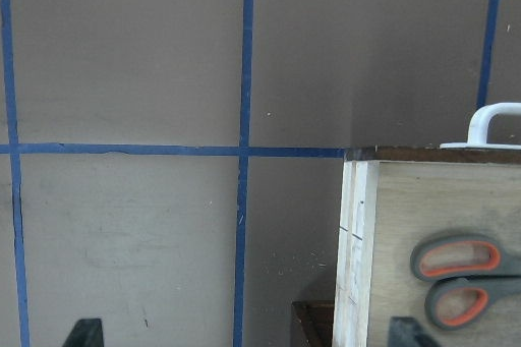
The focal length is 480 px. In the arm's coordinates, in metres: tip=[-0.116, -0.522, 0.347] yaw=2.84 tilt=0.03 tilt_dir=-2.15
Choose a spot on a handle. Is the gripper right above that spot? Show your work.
Handle: pixel (478, 129)
Going straight down, the gripper lands at: (227, 186)
Error right in the image: about 0.227 m
Error up in the image: about 0.056 m
Image right, in the arm's axes = (cos(yaw), sin(yaw)) = (cos(2.84), sin(2.84)) = (-0.955, 0.297)
Image up, in the arm's axes = (-sin(yaw), cos(yaw)) = (-0.297, -0.955)
Move = error right * image right + error up * image up = 0.227 * (-0.955, 0.297) + 0.056 * (-0.297, -0.955) = (-0.233, 0.014) m
Goal = tip + move = (-0.116, -0.522) + (-0.233, 0.014) = (-0.349, -0.508) m
Distance to move = sqrt((-0.233)^2 + 0.014^2) = 0.233 m
Lined up (within 0.02 m)? 0.233 >= 0.02, so no
